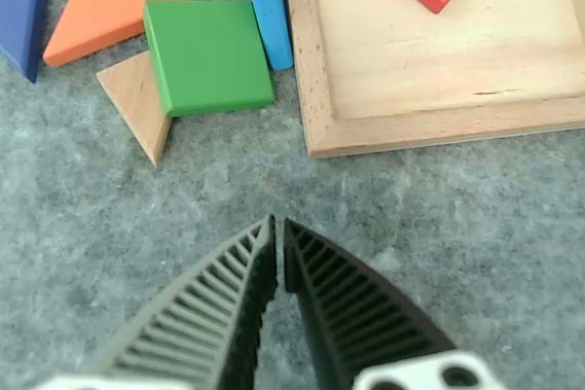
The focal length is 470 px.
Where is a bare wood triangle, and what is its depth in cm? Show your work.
Location: (140, 105)
Endpoints: (122, 62), (162, 152)
Size in the image = √((162 - 122)² + (152 - 62)²) = 98 px
True size ≈ 3.3 cm
Distance = focal length × true size / size in the image = 470 × 3.3 / 98 = 15.8 cm
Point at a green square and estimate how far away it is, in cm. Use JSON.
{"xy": [206, 57], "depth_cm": 15.1}
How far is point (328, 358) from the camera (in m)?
0.088
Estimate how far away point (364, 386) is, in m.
0.074
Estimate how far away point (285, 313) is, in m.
0.149
